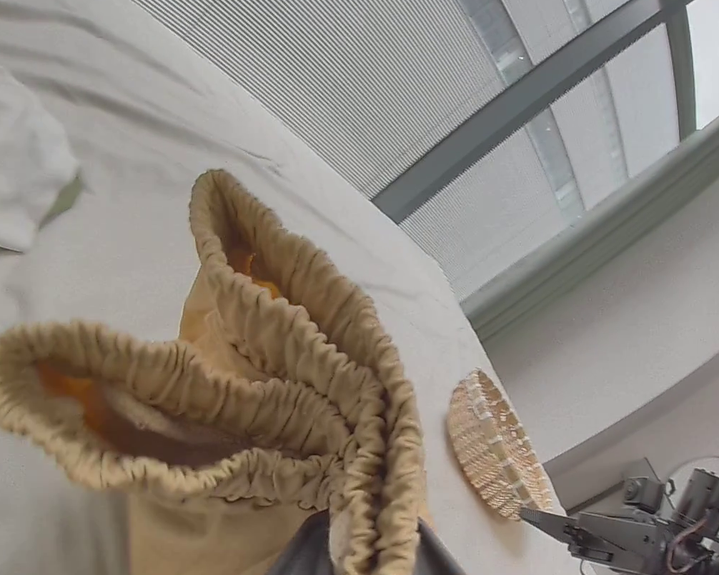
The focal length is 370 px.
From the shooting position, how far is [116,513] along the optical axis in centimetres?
15.6

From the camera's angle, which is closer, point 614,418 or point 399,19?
point 399,19

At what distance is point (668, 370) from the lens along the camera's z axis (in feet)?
4.885

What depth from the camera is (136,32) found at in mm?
577

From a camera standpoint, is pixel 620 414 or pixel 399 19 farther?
pixel 620 414

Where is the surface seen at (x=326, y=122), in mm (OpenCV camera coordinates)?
(-111, -577, 1243)

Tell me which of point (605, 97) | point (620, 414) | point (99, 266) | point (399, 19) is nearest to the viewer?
point (99, 266)

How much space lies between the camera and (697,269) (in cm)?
154.3

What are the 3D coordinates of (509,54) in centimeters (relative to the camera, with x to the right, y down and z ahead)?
(56.0, -88.8, 122.8)

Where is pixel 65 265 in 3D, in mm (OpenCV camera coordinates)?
(-212, -20, 225)

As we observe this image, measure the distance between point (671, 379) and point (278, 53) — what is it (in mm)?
2175

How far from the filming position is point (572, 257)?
1.753 meters

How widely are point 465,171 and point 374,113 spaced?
0.428 m

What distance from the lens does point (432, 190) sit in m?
1.411

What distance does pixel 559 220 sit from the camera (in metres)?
1.722

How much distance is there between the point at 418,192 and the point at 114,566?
1415 millimetres

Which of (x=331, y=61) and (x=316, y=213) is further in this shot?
(x=331, y=61)

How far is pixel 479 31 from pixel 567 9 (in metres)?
0.408

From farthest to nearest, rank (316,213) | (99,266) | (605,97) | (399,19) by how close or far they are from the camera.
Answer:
(605,97)
(399,19)
(316,213)
(99,266)

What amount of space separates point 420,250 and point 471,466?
3.739 feet

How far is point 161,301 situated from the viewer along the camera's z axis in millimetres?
281

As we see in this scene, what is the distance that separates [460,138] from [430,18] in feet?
1.515

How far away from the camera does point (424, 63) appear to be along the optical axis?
3.908 feet
